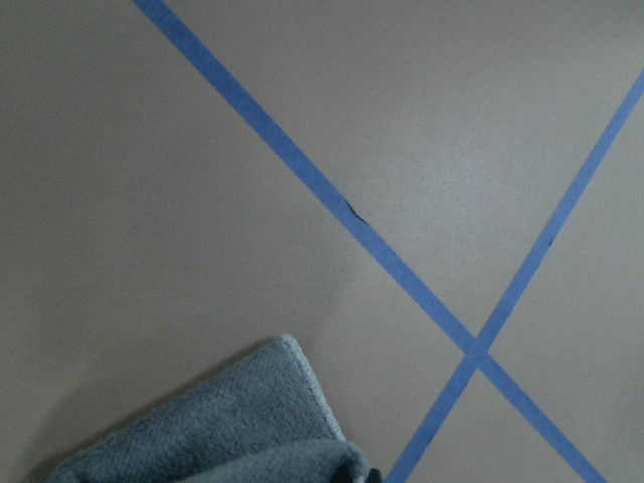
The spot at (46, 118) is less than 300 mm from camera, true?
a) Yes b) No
a) Yes
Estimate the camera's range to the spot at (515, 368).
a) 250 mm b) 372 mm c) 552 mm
a) 250 mm
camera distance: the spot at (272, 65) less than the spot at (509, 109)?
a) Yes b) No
a) Yes
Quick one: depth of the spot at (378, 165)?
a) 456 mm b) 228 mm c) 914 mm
b) 228 mm
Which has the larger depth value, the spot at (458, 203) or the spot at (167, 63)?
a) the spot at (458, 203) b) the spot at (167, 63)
a) the spot at (458, 203)
